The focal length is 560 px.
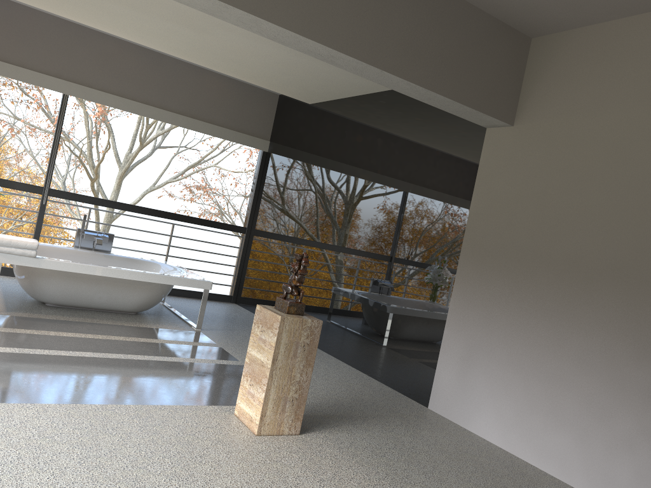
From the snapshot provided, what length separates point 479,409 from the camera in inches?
163

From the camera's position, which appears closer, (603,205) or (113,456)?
(113,456)

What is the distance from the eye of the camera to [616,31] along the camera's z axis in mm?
3731

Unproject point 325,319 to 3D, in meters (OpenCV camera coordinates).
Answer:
(0.00, 0.86, 6.00)

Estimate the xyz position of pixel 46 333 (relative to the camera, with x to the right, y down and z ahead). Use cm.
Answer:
(-218, 75, 440)

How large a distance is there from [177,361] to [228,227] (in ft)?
11.6

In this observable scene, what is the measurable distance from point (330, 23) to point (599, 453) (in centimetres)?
303

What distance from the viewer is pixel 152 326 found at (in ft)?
17.7

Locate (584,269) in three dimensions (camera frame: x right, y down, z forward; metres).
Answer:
(1.67, 0.20, 3.63)

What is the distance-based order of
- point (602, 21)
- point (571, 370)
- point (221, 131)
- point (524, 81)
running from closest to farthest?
1. point (571, 370)
2. point (602, 21)
3. point (524, 81)
4. point (221, 131)

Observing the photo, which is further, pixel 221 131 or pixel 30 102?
pixel 30 102

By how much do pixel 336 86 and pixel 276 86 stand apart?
886 millimetres

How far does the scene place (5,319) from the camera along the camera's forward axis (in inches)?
180

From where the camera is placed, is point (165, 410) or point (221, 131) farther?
point (221, 131)

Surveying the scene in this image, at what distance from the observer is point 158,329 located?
17.6 ft

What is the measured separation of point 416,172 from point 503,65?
1.30 metres

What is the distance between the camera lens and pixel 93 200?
268 inches

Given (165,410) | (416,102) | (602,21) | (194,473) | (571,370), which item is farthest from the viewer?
(416,102)

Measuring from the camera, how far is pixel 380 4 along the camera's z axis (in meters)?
3.56

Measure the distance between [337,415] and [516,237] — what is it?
5.94 feet

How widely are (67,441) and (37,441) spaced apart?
13 centimetres

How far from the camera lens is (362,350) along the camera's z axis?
5.38 meters

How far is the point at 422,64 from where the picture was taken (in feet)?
12.4
